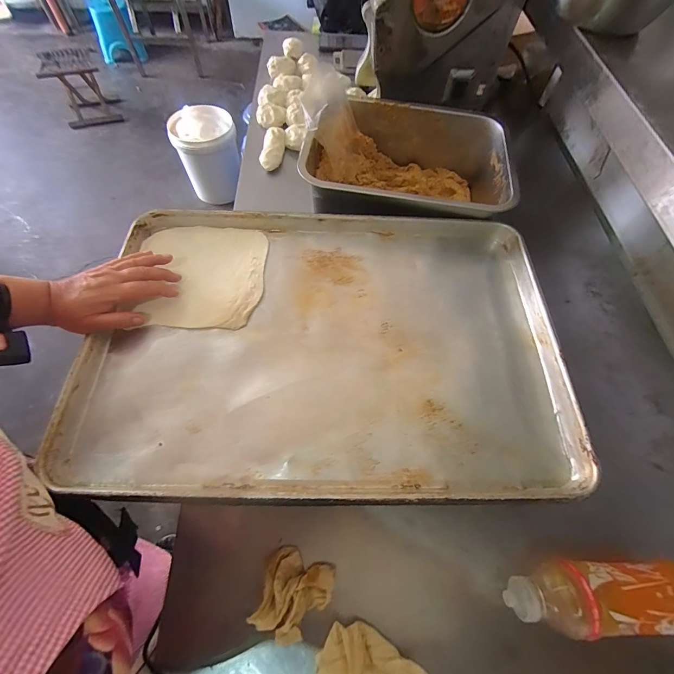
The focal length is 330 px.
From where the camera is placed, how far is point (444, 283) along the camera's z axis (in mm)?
514

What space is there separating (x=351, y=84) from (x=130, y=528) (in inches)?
42.63

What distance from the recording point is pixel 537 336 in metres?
0.46

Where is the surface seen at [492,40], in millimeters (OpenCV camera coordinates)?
(294, -559, 615)

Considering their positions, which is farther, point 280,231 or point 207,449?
point 280,231

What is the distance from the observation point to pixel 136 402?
396 mm

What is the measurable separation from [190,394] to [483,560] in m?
0.42

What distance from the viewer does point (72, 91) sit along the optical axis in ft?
6.22

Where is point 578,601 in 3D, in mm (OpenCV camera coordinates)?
(259, 284, 350)

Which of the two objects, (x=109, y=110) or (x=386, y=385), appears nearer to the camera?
(x=386, y=385)

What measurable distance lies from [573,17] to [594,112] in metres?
0.16

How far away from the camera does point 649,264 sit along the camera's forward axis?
2.108ft

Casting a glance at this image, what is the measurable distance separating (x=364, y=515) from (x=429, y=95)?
2.699ft

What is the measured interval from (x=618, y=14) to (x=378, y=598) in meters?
0.82

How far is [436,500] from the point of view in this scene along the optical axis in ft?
1.10

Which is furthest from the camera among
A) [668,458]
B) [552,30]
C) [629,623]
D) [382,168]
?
[552,30]

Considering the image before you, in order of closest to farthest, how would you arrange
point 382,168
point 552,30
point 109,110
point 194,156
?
point 382,168 < point 552,30 < point 194,156 < point 109,110

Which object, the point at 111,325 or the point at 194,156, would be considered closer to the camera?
the point at 111,325

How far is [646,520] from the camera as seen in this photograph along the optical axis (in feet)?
1.43

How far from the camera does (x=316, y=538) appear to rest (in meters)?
0.42

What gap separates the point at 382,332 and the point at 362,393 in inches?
3.69

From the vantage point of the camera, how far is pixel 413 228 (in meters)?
0.53

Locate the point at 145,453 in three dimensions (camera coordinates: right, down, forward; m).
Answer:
(-0.218, 0.132, 0.370)
